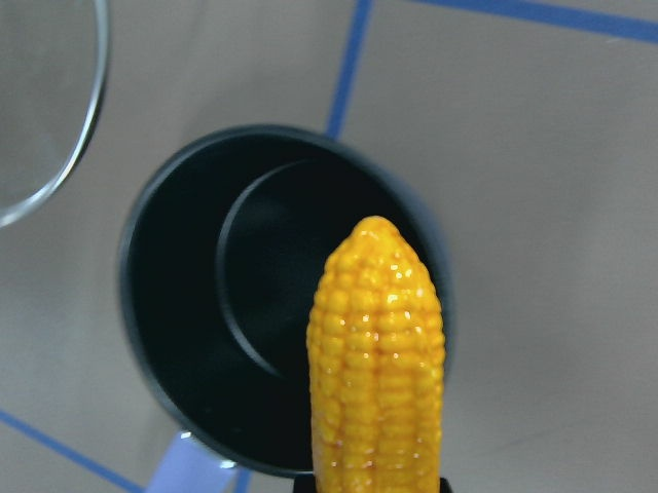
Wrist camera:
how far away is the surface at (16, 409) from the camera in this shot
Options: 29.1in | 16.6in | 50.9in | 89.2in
16.6in
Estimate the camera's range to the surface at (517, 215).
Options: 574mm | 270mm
270mm
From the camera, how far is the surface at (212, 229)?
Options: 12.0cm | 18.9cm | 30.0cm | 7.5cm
30.0cm
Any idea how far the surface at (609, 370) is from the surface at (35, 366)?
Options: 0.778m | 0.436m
0.436m
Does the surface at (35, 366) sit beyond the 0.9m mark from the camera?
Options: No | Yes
No
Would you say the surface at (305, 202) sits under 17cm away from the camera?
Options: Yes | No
No
